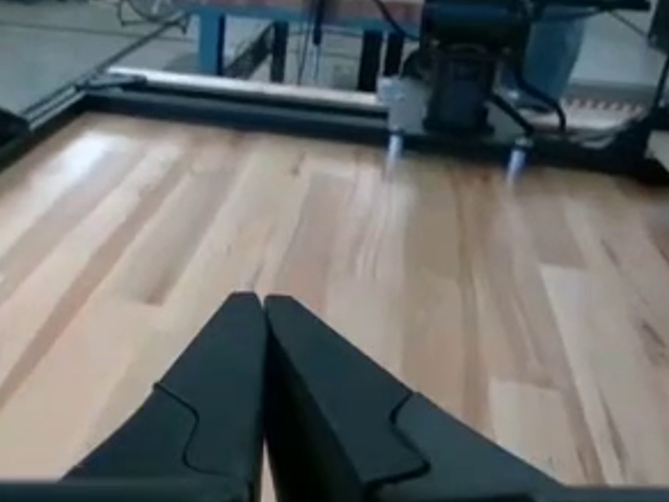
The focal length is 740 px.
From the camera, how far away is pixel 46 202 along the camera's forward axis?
0.520m

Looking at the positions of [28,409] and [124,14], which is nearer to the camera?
[28,409]

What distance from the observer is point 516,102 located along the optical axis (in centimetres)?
78.3

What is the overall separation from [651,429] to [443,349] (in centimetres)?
10.1

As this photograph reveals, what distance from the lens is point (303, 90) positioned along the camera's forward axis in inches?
31.78

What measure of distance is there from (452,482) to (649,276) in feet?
1.672

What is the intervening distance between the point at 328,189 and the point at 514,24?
0.215 m

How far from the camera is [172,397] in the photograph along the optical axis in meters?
0.071

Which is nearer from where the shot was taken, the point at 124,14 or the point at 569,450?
the point at 569,450

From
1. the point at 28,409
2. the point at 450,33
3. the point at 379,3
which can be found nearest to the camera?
the point at 28,409

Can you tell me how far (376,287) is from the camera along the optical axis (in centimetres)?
46.9

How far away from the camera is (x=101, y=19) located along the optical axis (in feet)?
16.217

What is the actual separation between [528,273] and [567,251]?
0.053 m

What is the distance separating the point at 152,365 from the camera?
1.208ft

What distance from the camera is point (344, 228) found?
54.3cm

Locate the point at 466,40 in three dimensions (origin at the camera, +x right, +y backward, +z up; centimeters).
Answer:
(11.3, -67.2, 18.6)

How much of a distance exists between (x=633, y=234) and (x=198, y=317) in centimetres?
34.5

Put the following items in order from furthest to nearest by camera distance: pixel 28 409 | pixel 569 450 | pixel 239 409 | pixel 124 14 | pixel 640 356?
pixel 124 14
pixel 640 356
pixel 569 450
pixel 28 409
pixel 239 409

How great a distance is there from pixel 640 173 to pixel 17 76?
370.9 centimetres

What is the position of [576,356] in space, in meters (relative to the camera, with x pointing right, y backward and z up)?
(0.127, -0.430, -0.056)

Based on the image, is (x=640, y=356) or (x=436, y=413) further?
(x=640, y=356)

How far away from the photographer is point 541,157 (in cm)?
70.4

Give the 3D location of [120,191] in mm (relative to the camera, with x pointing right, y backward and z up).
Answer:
(-166, -556, 46)
